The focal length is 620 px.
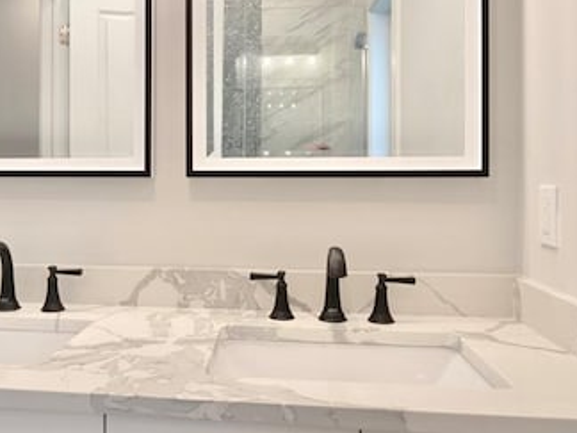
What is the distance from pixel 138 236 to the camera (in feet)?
4.68

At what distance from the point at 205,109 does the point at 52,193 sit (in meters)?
0.42

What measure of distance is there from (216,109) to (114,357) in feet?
2.04

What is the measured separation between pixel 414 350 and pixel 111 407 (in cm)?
66

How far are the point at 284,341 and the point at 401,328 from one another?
239mm

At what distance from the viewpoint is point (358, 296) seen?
4.68 ft

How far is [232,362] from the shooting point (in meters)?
1.28

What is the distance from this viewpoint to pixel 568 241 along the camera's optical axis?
1.21 m

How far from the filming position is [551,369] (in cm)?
110

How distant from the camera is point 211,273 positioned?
1417 mm

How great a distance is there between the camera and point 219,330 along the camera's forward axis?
126 cm

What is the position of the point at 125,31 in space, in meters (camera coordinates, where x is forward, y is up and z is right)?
(1.39, 0.43, -0.38)

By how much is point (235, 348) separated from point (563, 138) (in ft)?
2.42

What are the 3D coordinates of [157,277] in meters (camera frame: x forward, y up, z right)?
(1.42, -0.14, -0.31)

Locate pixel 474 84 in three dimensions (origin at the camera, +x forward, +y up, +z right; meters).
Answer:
(1.40, 0.29, 0.39)

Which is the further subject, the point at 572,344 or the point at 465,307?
the point at 465,307

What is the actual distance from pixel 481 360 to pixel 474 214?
0.38 meters

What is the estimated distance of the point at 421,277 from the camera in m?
1.43

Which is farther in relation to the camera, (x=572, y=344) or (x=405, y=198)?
(x=405, y=198)

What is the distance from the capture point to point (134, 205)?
1.42m
